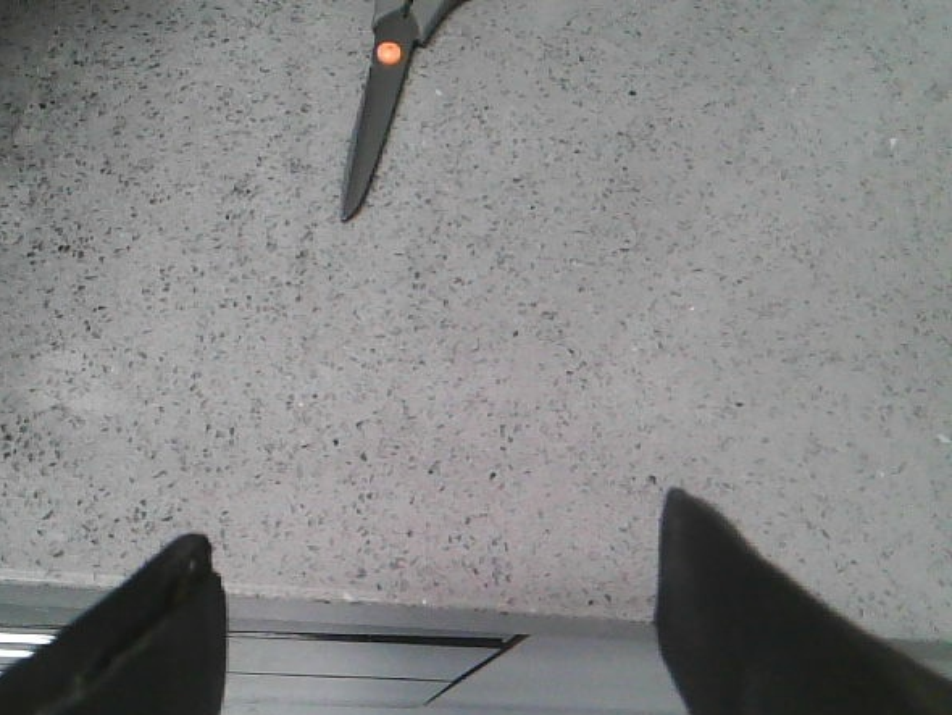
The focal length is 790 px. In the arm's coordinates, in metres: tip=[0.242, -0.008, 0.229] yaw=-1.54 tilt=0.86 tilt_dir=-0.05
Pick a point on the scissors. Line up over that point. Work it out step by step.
Scissors: at (400, 31)
Spot straight below the gripper: (411, 690)
Offset right in the image ≈ -0.004 m
Offset up in the image ≈ 0.250 m
Image right, in the arm's axes = (cos(yaw), sin(yaw)) = (cos(-1.54), sin(-1.54)) = (0.031, -1.000)
Image up, in the arm's axes = (-sin(yaw), cos(yaw)) = (1.000, 0.031)
Move = offset right · image right + offset up · image up = -0.004 · (0.031, -1.000) + 0.250 · (1.000, 0.031) = (0.250, 0.012) m
Target = tip + move = (0.242, -0.008) + (0.250, 0.012) = (0.492, 0.004) m
Distance to move = √(0.250² + 0.012²) = 0.250 m
Lined up already (within 0.02 m)? 0.250 ≥ 0.02, so no
